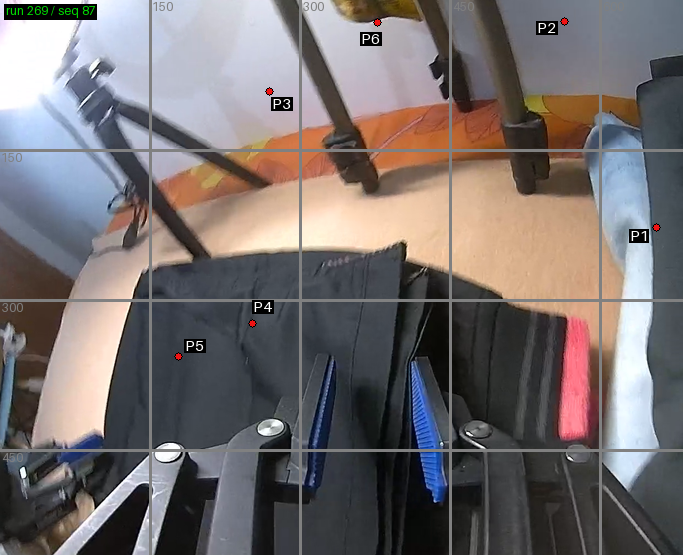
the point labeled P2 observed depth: 14.0 centimetres
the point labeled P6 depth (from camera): 20.5 centimetres
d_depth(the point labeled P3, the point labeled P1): 20.5 centimetres
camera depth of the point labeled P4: 19.9 centimetres
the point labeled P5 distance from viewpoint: 21.8 centimetres
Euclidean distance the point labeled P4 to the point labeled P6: 23.3 centimetres
